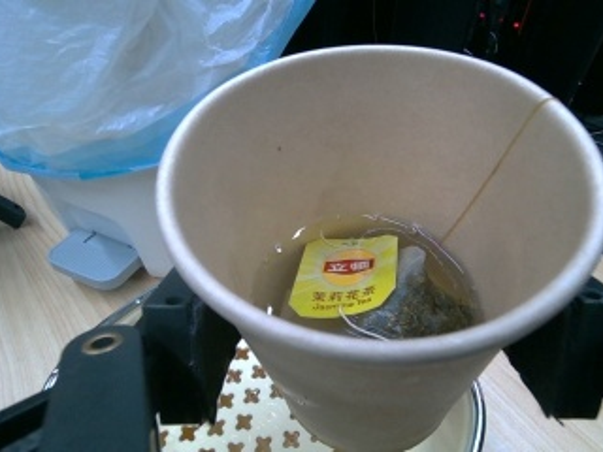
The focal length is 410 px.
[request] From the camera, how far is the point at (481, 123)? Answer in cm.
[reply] 9
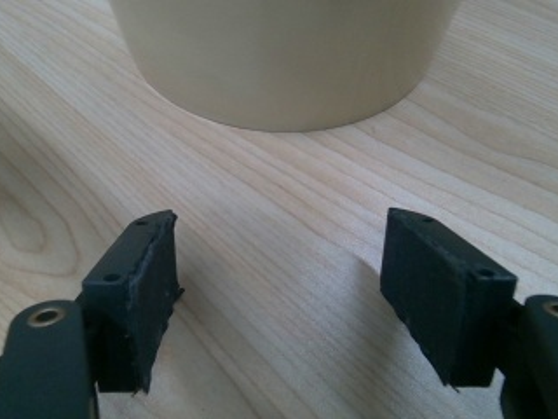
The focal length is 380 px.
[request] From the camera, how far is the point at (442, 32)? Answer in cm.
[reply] 14
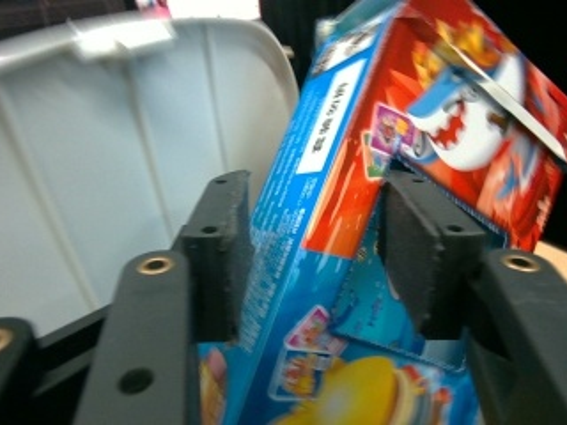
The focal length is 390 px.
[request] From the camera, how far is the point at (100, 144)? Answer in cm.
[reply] 10
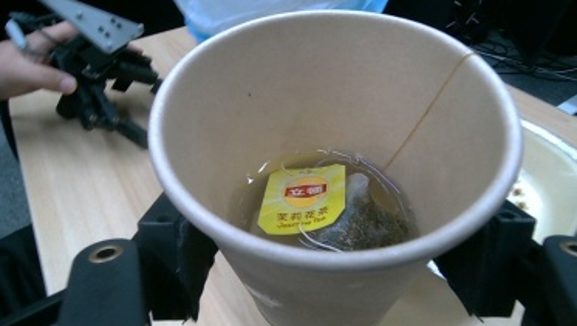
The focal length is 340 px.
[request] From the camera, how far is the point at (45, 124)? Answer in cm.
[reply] 42
